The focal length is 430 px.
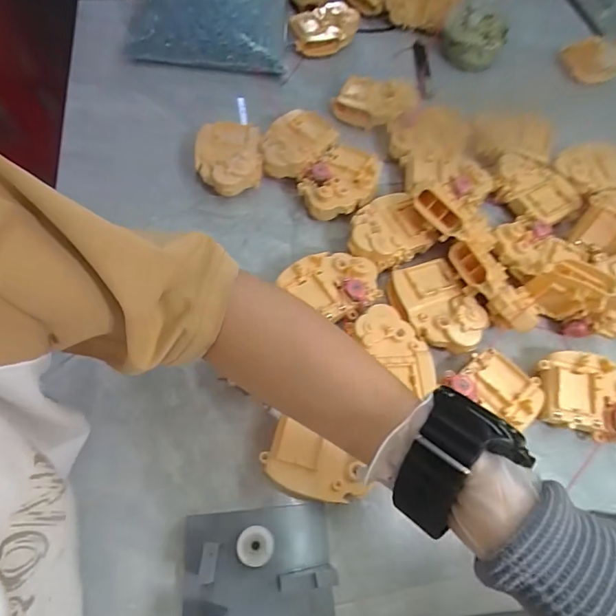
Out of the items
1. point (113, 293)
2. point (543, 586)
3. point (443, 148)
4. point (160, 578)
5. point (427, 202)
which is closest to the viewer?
point (543, 586)

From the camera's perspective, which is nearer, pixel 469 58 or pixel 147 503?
pixel 147 503

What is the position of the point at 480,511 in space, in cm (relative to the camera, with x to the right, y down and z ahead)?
(6.3, 7.4, 15.7)

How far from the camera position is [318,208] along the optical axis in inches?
18.59

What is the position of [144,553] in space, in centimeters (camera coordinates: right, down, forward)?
(-12.3, 18.5, 32.4)

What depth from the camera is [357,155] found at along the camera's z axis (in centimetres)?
49.4

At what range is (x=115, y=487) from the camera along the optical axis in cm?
34.4

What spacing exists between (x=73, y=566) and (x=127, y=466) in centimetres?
8.0

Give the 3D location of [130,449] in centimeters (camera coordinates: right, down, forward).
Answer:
(-14.7, 11.8, 35.8)

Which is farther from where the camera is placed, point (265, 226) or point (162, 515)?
point (265, 226)

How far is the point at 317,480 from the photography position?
13.07 inches

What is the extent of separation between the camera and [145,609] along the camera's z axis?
31.1cm

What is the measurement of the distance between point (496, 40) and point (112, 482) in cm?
76.7

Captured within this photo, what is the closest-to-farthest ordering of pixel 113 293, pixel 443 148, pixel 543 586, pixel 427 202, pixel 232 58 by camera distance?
1. pixel 543 586
2. pixel 113 293
3. pixel 427 202
4. pixel 443 148
5. pixel 232 58

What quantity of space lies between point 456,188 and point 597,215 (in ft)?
0.489

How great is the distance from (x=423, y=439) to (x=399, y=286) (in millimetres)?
266

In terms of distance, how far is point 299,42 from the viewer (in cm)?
64.2

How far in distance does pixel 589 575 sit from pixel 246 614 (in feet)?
0.818

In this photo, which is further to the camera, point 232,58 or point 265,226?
point 232,58

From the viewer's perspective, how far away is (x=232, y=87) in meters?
0.662

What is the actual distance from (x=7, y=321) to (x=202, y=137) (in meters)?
0.363

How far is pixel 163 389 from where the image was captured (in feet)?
1.256

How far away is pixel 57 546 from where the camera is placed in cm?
27.0
